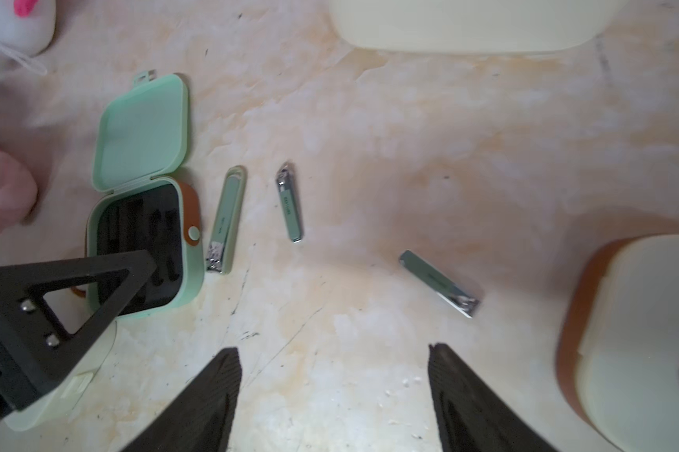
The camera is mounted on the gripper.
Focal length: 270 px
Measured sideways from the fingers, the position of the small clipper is 7.7 centimeters right.
